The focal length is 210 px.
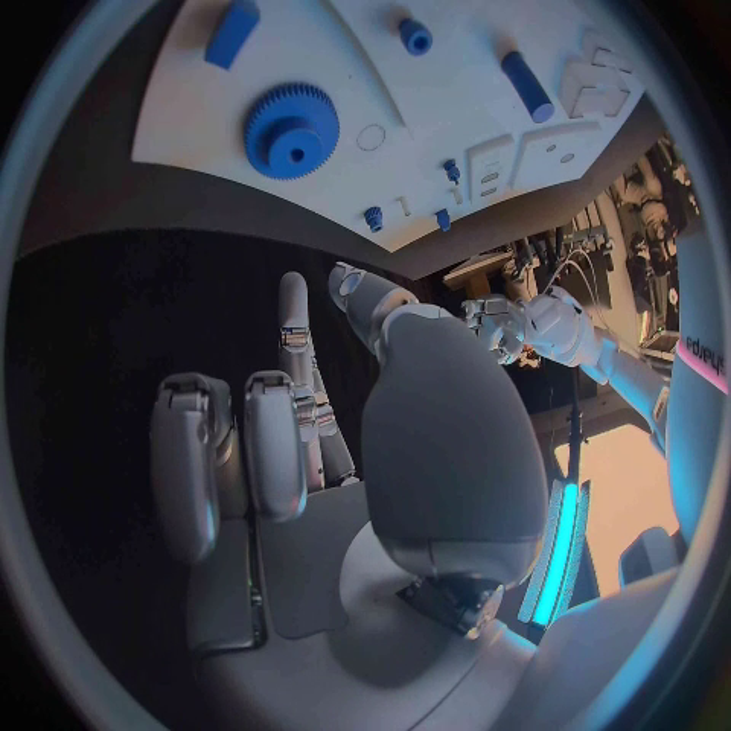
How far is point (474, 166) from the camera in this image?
16.5 cm

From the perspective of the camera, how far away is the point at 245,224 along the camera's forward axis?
18.5cm

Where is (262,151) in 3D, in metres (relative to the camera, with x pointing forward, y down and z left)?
(0.097, -0.111, 0.063)

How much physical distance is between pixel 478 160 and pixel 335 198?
15.9 cm

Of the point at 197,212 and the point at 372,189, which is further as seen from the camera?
the point at 372,189

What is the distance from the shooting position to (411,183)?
19.5 centimetres

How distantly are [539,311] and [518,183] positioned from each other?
159 millimetres

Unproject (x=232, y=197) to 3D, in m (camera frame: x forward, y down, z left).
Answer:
(0.142, -0.123, 0.116)

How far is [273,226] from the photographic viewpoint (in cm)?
20.8

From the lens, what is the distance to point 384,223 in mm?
271

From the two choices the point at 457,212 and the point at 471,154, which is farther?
the point at 457,212

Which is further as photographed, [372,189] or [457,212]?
[457,212]

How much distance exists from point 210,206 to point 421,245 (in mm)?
400

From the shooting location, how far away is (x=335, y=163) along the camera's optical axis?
5.61 inches

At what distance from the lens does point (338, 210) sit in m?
0.21

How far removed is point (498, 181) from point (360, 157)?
0.20 metres

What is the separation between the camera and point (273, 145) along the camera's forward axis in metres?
0.09

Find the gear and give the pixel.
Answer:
[293, 131]
